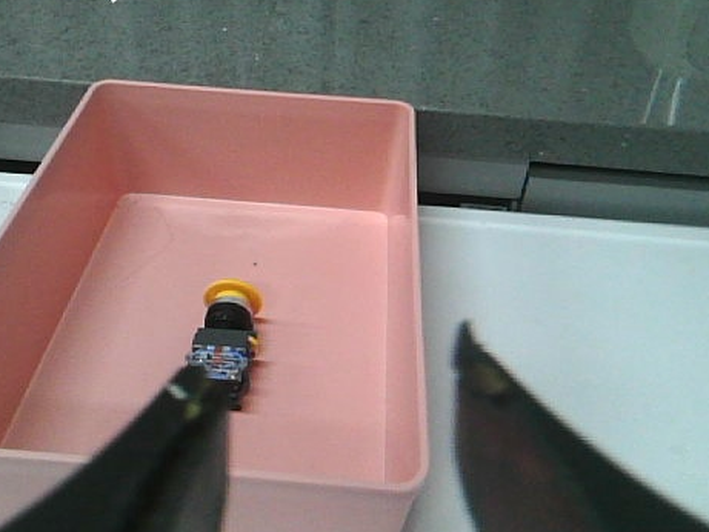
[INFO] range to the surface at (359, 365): 0.49 m
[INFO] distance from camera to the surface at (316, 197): 0.60 m
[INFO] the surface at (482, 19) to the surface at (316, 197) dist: 0.25 m
